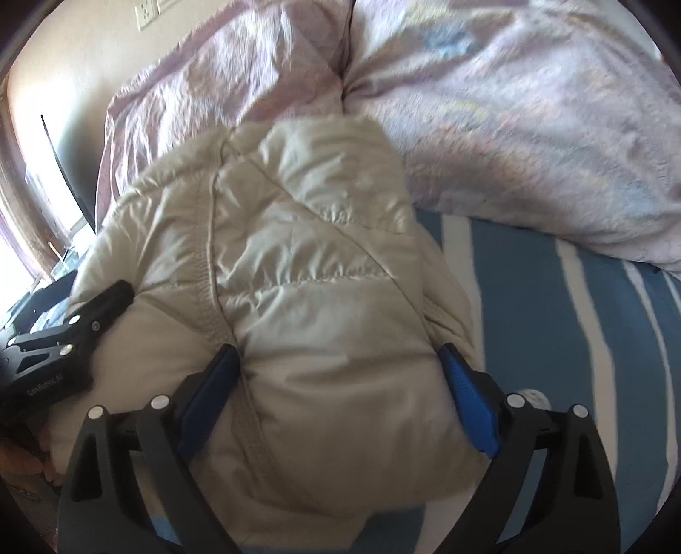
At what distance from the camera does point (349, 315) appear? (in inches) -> 3.9 in
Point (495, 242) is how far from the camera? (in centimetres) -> 22.0 cm
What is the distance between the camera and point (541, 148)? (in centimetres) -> 16.0 cm
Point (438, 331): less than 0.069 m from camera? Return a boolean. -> false
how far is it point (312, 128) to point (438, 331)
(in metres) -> 0.136 m
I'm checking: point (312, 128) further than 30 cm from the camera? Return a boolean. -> false
